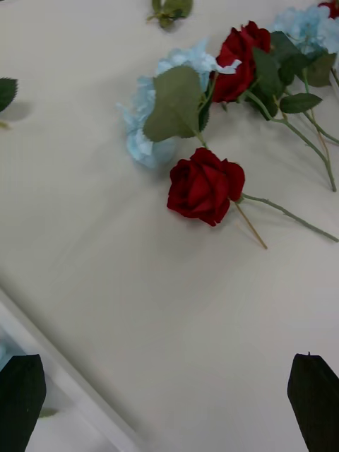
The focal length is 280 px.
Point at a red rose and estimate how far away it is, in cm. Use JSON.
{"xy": [206, 187], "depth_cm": 31.9}
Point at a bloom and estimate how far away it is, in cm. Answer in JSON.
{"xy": [197, 57], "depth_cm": 31.4}
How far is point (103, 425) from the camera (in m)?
0.244
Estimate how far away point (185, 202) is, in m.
0.345
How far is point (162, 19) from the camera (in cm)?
44.3
